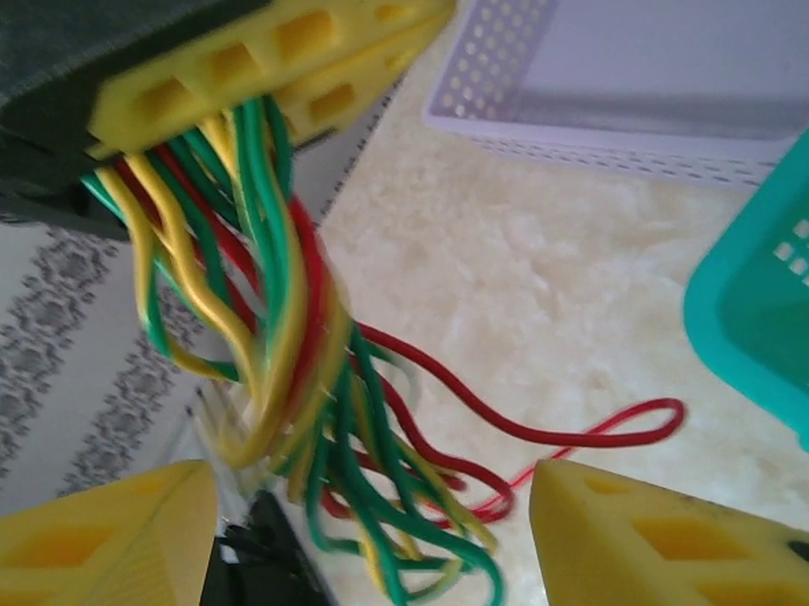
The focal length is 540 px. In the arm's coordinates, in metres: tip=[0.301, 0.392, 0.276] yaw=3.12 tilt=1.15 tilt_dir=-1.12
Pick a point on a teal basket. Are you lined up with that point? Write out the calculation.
Teal basket: pixel (746, 300)
Where the gripper would land if lowered vertically: (374, 486)
Offset right in the picture ≈ 0.040 m
Offset up in the picture ≈ 0.081 m
Picture right, in the arm's axes = (cos(yaw), sin(yaw)) = (cos(3.12), sin(3.12)) = (-1.000, 0.022)
Picture up, in the arm's axes = (-sin(yaw), cos(yaw)) = (-0.022, -1.000)
Move = offset right · picture right + offset up · picture up = 0.040 · (-1.000, 0.022) + 0.081 · (-0.022, -1.000) = (-0.042, -0.080) m
Target = tip + move = (0.301, 0.392) + (-0.042, -0.080) = (0.259, 0.312) m
Distance to move = √((-0.042)² + (-0.080)²) = 0.090 m
Lined up (within 0.02 m)? 0.090 ≥ 0.02, so no
